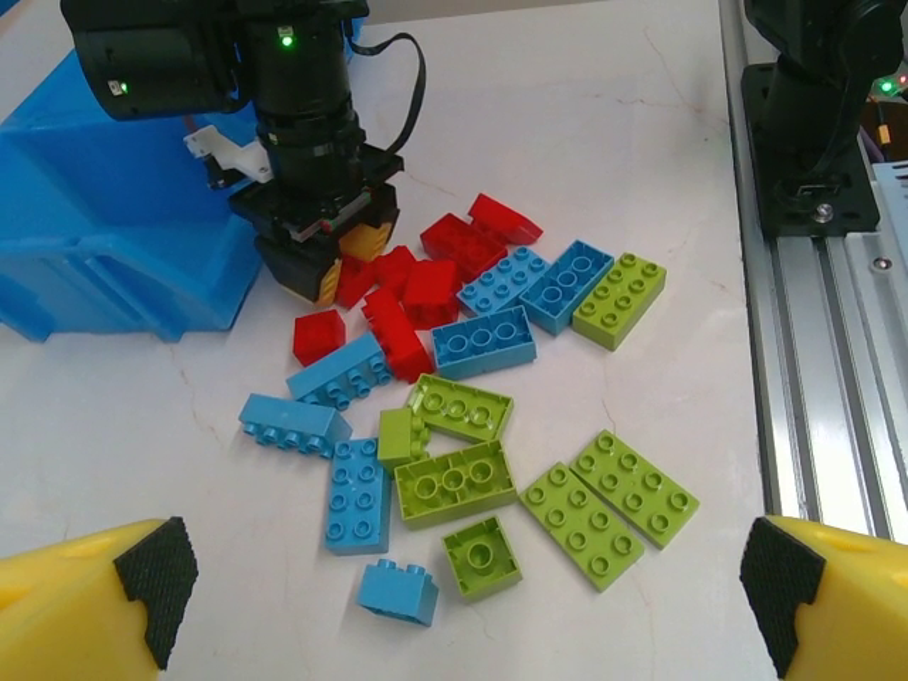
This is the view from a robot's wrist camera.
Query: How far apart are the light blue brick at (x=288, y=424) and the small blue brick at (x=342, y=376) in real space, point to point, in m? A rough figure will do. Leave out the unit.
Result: 0.04
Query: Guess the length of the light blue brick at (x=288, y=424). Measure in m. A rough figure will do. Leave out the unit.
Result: 0.07
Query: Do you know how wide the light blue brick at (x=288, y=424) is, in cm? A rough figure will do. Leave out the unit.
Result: 3
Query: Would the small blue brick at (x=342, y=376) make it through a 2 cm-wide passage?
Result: no
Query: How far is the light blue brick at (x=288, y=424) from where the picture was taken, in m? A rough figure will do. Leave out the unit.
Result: 0.34
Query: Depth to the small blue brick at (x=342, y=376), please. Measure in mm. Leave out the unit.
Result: 357
